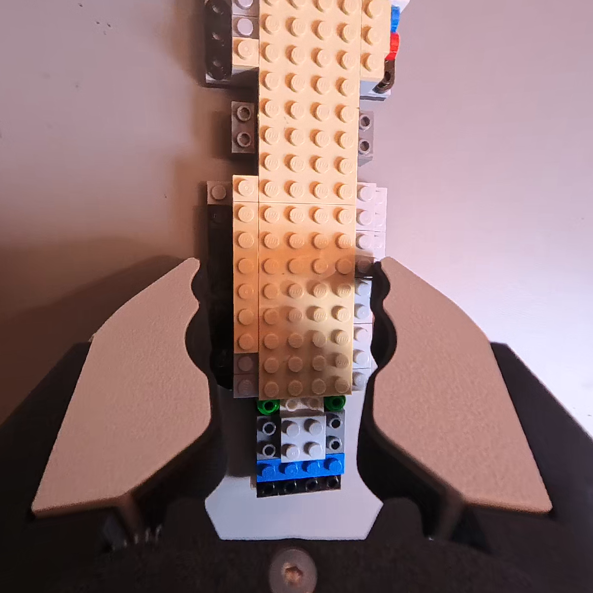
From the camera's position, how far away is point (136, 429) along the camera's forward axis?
72 millimetres

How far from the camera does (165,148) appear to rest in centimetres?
13.9

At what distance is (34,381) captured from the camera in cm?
14.0

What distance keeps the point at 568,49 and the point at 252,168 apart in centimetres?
13.6

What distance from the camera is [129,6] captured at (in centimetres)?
13.1

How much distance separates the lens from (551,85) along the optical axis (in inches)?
6.44

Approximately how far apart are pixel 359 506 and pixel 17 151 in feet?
0.595

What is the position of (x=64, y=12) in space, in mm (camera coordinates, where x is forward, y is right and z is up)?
(128, -74, 91)

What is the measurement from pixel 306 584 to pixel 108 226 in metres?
0.124

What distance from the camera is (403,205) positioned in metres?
0.158

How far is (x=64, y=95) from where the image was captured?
131mm

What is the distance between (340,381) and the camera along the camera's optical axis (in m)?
0.139

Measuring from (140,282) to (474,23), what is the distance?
0.157 m

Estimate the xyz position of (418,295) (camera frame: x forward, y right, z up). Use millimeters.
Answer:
(107, 31, 1)

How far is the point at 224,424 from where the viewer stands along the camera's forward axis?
0.510ft

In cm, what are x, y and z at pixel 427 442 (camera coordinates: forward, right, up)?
(7.1, 2.2, -2.5)

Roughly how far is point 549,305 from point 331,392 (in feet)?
0.351
